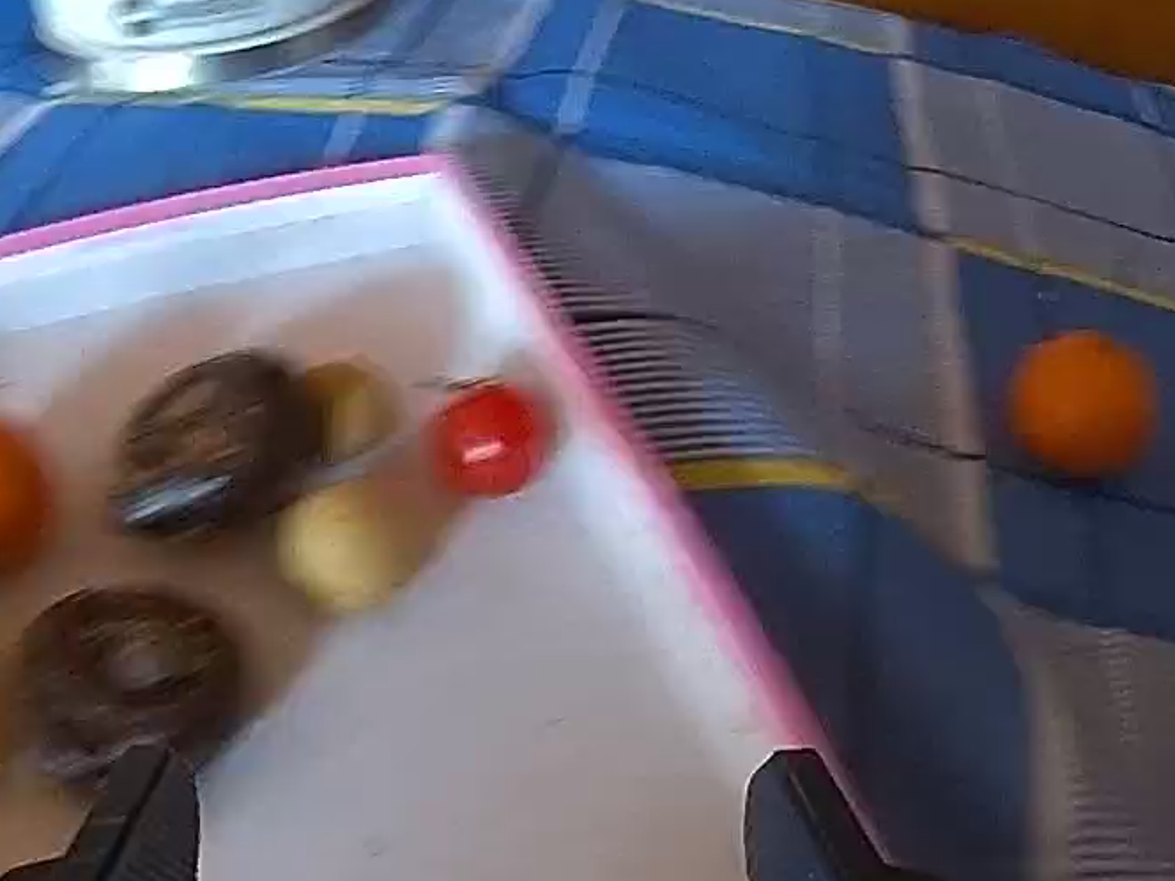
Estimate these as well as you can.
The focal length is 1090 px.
What's the grasp width for the small red fruit at (491, 430)? Roughly 2.6cm.
